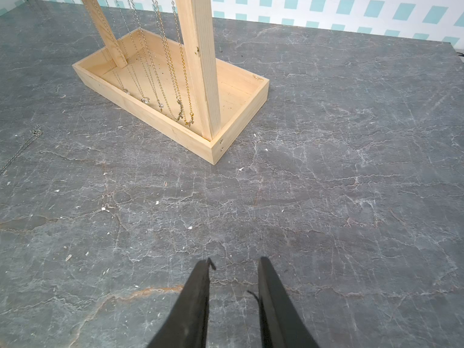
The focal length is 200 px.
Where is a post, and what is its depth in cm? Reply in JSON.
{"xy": [196, 4], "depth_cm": 15.4}
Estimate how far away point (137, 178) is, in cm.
27.4
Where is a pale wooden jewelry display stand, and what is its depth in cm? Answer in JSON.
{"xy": [228, 92], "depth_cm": 36.3}
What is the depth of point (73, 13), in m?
0.552
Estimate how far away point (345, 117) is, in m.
0.332
